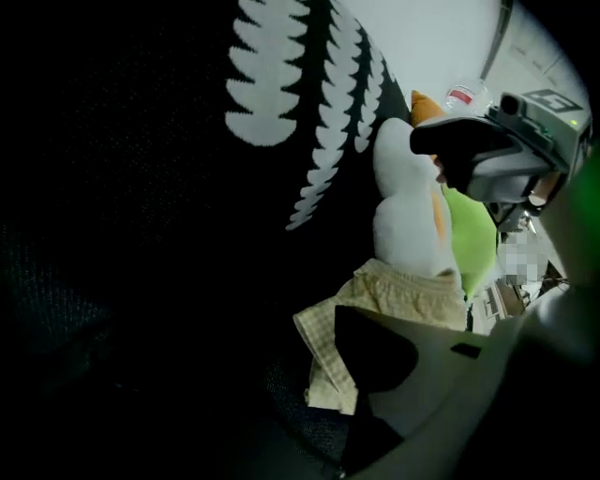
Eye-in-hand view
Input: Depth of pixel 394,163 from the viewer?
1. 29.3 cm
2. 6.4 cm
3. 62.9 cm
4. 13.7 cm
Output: 4
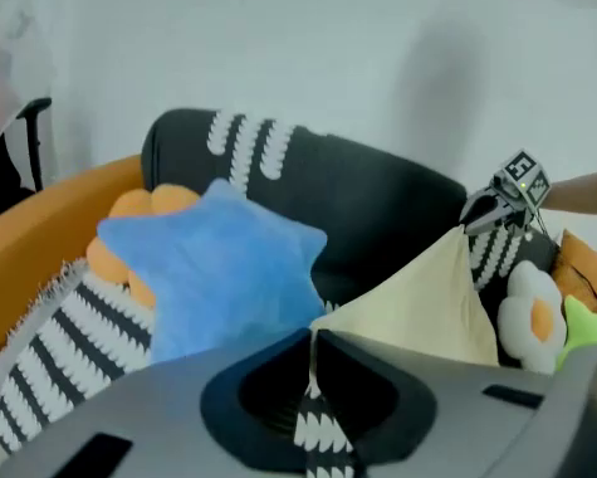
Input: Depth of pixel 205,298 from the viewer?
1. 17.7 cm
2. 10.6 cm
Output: 1
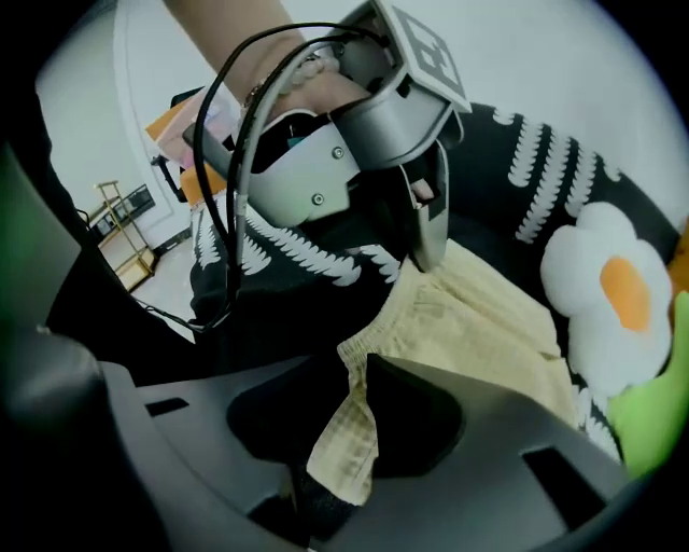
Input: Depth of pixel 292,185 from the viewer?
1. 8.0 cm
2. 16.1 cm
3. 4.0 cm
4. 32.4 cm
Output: 1
